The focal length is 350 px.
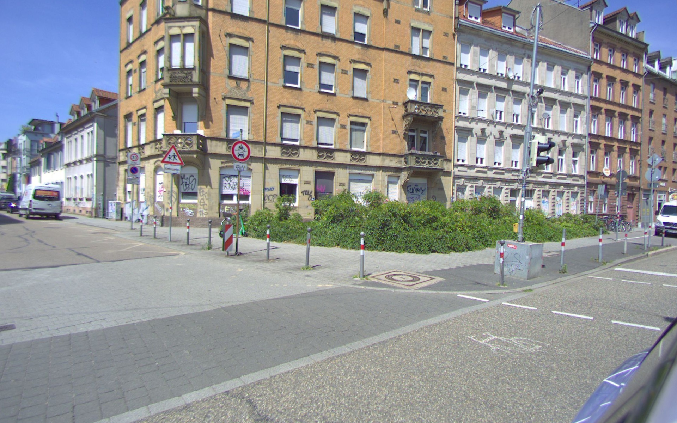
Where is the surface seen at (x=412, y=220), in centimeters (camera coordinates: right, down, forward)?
(276, 44, 1229)

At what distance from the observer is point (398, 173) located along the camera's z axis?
24.0m

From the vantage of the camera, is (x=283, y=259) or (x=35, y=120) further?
(x=35, y=120)

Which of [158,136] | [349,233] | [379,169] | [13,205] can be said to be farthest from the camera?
[13,205]

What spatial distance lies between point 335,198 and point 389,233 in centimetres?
329

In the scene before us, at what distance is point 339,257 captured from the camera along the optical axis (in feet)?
31.5

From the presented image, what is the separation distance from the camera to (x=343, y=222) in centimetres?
1264

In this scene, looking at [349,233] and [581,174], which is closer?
[349,233]

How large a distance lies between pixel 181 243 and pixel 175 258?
3.57 meters

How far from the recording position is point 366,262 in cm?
880

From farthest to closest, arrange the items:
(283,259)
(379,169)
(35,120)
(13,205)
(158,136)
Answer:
(35,120) > (13,205) > (379,169) > (158,136) > (283,259)

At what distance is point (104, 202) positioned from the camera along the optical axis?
95.5 ft

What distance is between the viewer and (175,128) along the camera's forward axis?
1964 centimetres

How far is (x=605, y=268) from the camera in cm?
953

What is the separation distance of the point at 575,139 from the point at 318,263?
31753 mm

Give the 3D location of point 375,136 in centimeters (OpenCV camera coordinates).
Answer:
(278, -453, 2336)

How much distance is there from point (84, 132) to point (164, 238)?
23492 mm

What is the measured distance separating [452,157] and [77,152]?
109 ft

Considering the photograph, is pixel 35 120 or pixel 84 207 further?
pixel 35 120

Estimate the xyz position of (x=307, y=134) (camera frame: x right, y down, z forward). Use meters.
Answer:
(-1.63, -4.34, 21.62)

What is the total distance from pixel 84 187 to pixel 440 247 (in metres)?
32.4

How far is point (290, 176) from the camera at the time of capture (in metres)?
21.4

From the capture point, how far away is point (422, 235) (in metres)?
11.2
